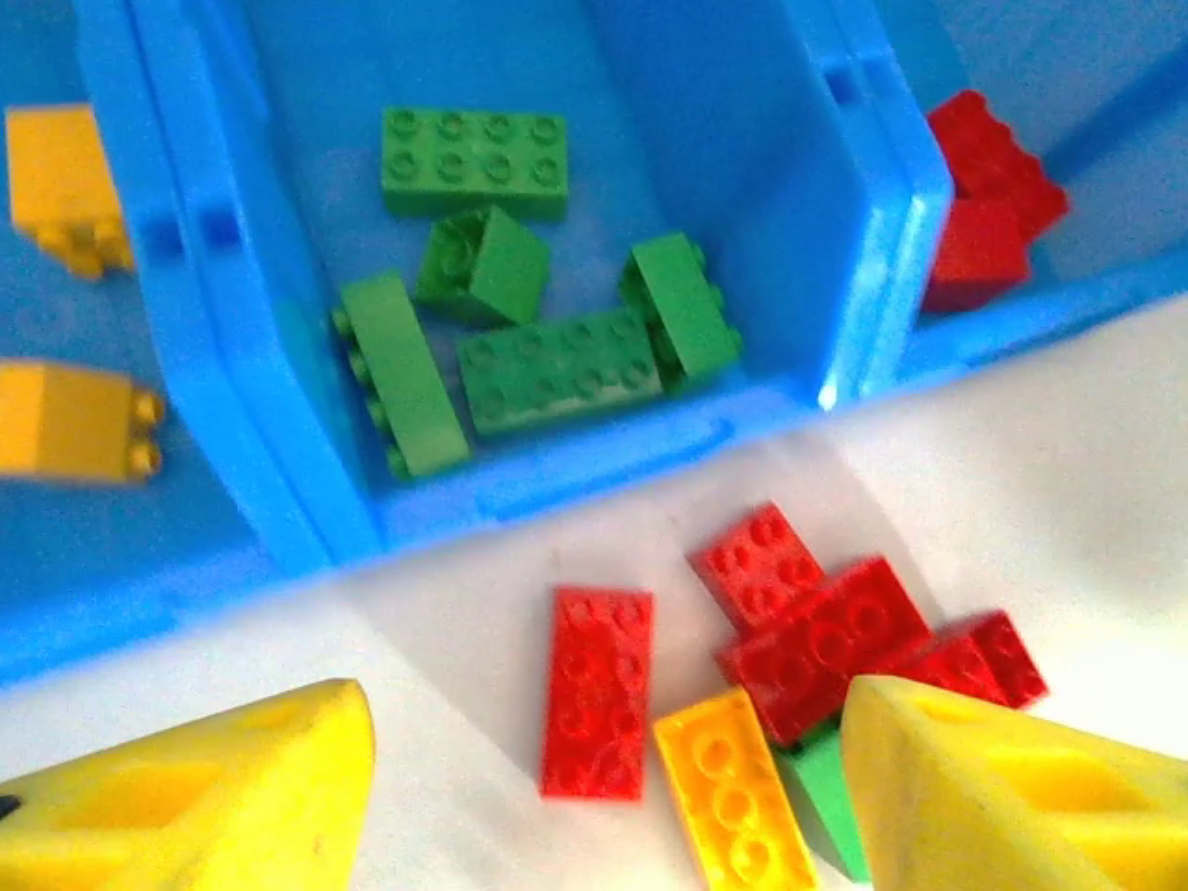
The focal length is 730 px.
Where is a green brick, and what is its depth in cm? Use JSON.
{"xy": [451, 158], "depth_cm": 24.7}
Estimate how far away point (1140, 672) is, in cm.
27.1
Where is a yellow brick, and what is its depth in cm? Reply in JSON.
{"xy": [732, 802], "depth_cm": 22.2}
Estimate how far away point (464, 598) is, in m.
0.24
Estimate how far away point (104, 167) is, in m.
0.22
